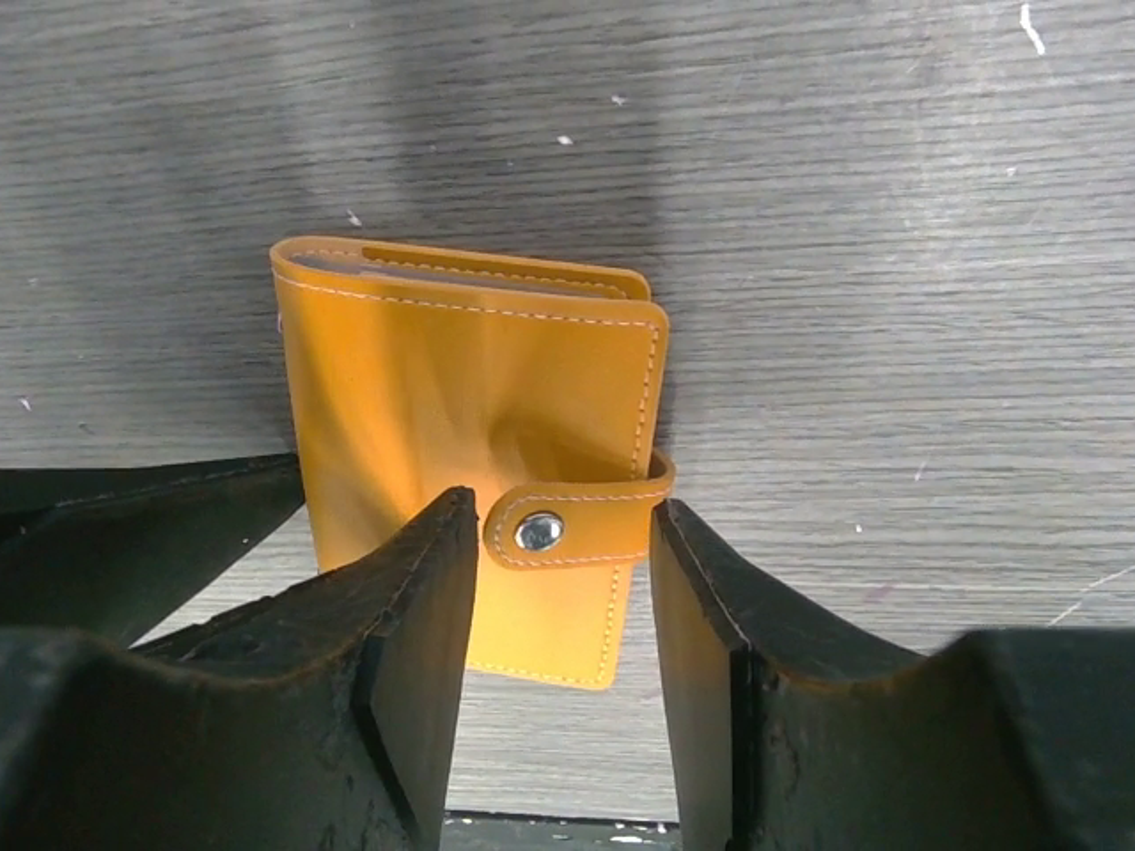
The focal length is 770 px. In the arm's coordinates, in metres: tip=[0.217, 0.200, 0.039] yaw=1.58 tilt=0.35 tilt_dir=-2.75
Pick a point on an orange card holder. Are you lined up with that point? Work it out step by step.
Orange card holder: pixel (476, 362)
Where the gripper would land: (563, 508)
Error right in the picture ≈ -0.018 m
Error up in the picture ≈ 0.027 m
Picture right, in the arm's axes = (cos(yaw), sin(yaw)) = (cos(1.58), sin(1.58)) = (-0.009, 1.000)
Picture up, in the arm's axes = (-sin(yaw), cos(yaw)) = (-1.000, -0.009)
Move = error right * picture right + error up * picture up = -0.018 * (-0.009, 1.000) + 0.027 * (-1.000, -0.009) = (-0.027, -0.018) m
New position = tip + move = (0.217, 0.200) + (-0.027, -0.018) = (0.190, 0.182) m
Length of the move = sqrt((-0.027)^2 + (-0.018)^2) = 0.032 m
Lined up (within 0.02 m)? 0.032 >= 0.02, so no
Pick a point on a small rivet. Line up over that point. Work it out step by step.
Small rivet: pixel (538, 532)
Where the gripper would land: (563, 508)
Error right in the picture ≈ -0.005 m
Error up in the picture ≈ -0.004 m
Picture right, in the arm's axes = (cos(yaw), sin(yaw)) = (cos(1.58), sin(1.58)) = (-0.009, 1.000)
Picture up, in the arm's axes = (-sin(yaw), cos(yaw)) = (-1.000, -0.009)
Move = error right * picture right + error up * picture up = -0.005 * (-0.009, 1.000) + (-0.004) * (-1.000, -0.009) = (0.004, -0.005) m
New position = tip + move = (0.217, 0.200) + (0.004, -0.005) = (0.221, 0.195) m
Length of the move = sqrt(0.004^2 + (-0.005)^2) = 0.006 m
Lined up to begin with (within 0.02 m)? 0.006 < 0.02, so yes
